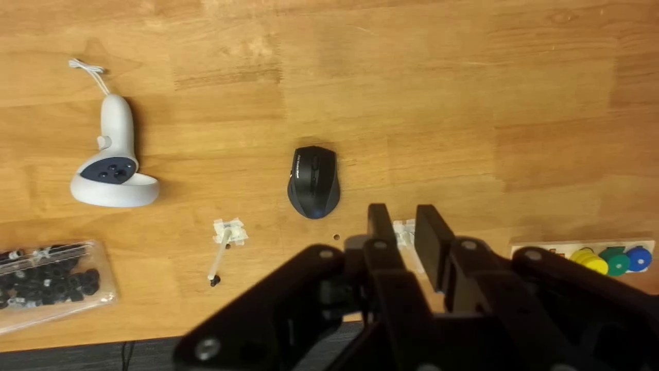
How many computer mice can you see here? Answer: There is one computer mouse.
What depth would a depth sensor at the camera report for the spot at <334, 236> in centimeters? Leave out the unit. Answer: 54.8
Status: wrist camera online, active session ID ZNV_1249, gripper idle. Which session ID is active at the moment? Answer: Session ID ZNV_1249
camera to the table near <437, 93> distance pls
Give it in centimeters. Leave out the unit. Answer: 48.3
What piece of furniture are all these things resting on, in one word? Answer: Table
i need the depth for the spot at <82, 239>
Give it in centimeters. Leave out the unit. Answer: 53.6
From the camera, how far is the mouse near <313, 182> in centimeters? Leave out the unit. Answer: 48.4
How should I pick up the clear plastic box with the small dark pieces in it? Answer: Lift it gently and keep it level so the little pieces don't spill out.
